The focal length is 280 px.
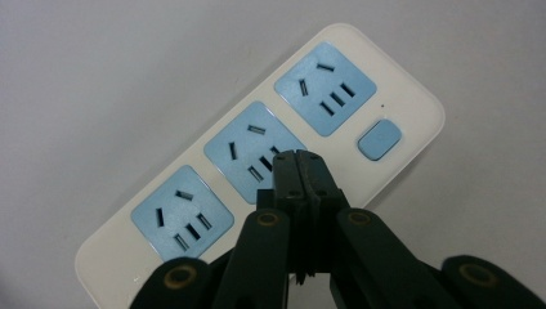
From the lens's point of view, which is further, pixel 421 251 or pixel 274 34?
pixel 274 34

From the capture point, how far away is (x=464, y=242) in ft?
0.450

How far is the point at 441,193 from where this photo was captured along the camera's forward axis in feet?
0.467

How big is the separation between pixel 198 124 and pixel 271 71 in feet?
0.170

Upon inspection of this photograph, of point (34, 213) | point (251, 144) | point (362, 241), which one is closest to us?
point (362, 241)

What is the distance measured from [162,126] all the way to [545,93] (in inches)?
8.32

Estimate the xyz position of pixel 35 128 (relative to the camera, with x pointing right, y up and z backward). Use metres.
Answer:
(-0.142, 0.016, -0.166)

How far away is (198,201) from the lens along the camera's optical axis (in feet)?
0.393

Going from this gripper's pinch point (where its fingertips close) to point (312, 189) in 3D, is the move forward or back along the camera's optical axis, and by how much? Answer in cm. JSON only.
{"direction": "back", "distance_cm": 3.5}

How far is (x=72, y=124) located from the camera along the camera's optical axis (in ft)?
0.540

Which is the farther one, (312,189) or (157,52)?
(157,52)

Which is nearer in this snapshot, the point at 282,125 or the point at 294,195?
the point at 294,195

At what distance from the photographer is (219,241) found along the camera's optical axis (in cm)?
11.6

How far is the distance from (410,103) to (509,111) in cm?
7.2

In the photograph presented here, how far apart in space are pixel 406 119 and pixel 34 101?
211mm

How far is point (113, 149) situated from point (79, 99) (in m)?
0.041

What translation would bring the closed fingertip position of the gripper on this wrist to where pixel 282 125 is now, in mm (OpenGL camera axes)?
(-6, 19, -12)

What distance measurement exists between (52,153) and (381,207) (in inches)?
7.40

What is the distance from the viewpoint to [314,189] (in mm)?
77

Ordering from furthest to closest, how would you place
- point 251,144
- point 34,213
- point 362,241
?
1. point 34,213
2. point 251,144
3. point 362,241

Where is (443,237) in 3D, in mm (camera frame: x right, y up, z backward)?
(86, -42, -138)

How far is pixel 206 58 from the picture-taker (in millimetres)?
168

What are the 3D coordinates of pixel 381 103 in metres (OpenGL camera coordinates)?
(0.049, 0.022, -0.123)

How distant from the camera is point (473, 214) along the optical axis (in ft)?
0.457

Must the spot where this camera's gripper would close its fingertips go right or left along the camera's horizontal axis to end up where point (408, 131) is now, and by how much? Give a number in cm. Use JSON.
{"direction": "right", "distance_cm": 4.9}

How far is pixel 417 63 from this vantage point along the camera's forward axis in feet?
0.518

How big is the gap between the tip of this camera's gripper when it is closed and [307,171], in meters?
0.027
